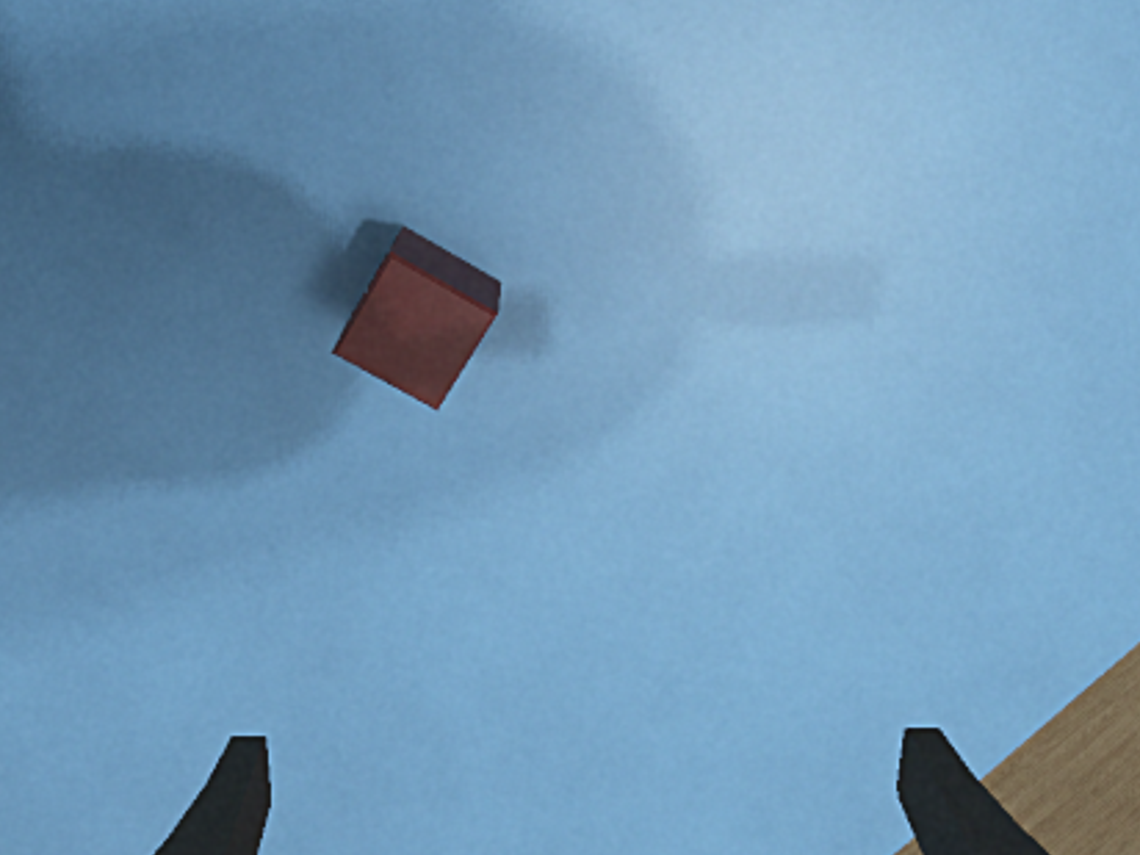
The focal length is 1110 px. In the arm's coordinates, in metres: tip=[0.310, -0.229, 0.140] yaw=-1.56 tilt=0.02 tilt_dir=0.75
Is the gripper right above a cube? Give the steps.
Cube: at (419, 319)
Where the gripper would land: (558, 335)
Gap right in the image: about -0.038 m
Gap up in the image: about 0.015 m
Image right, in the arm's axes = (cos(yaw), sin(yaw)) = (cos(-1.56), sin(-1.56)) = (0.011, -1.000)
Image up, in the arm's axes = (-sin(yaw), cos(yaw)) = (1.000, 0.011)
Move = gap right * image right + gap up * image up = -0.038 * (0.011, -1.000) + 0.015 * (1.000, 0.011) = (0.015, 0.038) m
New position = tip + move = (0.310, -0.229) + (0.015, 0.038) = (0.325, -0.191) m
Distance to move = sqrt(0.015^2 + 0.038^2) = 0.041 m
Lined up (within 0.02 m)? 0.041 >= 0.02, so no
